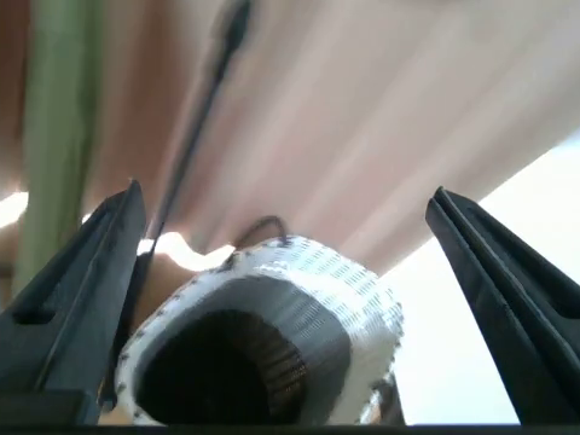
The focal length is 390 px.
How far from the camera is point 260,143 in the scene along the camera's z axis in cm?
87.0

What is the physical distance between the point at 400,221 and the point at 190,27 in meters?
0.762

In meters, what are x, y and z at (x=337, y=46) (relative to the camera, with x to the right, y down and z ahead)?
(0.083, -0.302, 0.698)

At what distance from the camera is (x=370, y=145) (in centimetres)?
91.5

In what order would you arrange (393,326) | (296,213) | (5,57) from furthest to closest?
(296,213)
(393,326)
(5,57)

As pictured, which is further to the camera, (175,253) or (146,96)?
(175,253)

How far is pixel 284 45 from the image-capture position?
2.232ft

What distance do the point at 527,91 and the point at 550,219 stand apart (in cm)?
28.3

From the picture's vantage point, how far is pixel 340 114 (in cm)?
83.2

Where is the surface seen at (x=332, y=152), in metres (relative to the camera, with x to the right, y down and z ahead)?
(0.098, -0.150, 0.923)

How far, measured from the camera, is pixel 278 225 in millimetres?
1124

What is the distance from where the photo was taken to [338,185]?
101.8cm

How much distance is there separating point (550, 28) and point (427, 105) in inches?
9.08

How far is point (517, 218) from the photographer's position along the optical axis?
3.065ft

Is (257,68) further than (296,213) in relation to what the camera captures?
No

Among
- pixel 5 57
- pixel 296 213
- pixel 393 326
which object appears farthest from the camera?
pixel 296 213

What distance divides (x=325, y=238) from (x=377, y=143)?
37.0 centimetres

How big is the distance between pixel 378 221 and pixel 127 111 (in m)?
0.718

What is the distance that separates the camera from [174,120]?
0.775 metres

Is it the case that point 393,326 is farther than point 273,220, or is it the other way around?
point 273,220

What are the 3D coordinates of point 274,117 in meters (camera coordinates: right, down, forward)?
(-0.032, -0.206, 0.812)

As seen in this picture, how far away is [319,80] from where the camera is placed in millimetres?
754

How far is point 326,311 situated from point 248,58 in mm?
564
